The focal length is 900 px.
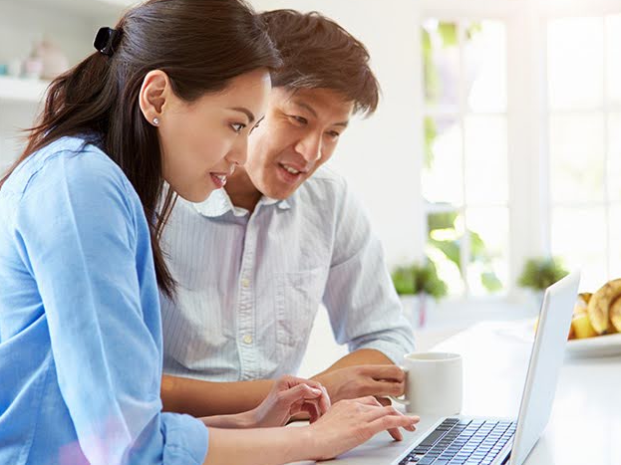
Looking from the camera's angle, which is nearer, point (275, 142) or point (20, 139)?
point (20, 139)

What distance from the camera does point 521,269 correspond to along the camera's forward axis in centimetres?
487

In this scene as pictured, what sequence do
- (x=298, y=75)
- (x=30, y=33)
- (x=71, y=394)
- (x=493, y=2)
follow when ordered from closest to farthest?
(x=71, y=394) < (x=298, y=75) < (x=30, y=33) < (x=493, y=2)

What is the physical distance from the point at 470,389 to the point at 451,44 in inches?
133

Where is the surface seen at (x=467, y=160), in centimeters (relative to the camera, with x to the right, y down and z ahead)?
(86, -39, 491)

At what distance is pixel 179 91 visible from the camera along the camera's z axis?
1.20m

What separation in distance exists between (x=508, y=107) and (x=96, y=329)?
4204 mm

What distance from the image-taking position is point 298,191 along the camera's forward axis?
1983 mm

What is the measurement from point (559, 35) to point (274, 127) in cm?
348

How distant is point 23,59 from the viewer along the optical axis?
385cm

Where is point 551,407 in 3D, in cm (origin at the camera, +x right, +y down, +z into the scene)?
(40, 29, 149)

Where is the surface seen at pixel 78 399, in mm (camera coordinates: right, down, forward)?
(-259, 187, 1003)

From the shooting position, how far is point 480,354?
2173 millimetres

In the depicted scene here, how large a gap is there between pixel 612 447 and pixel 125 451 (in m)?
0.72

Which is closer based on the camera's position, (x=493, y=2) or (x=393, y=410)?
(x=393, y=410)

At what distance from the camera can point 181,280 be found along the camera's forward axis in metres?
1.78

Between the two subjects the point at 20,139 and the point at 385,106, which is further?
the point at 385,106

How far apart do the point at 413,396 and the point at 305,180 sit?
592 millimetres

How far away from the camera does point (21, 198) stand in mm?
1073

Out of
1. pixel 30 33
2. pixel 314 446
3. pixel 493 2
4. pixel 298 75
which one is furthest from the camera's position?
pixel 493 2

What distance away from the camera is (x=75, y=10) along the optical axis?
419 centimetres

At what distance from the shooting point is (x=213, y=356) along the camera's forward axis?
1780 mm

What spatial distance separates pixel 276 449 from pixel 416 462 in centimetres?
19
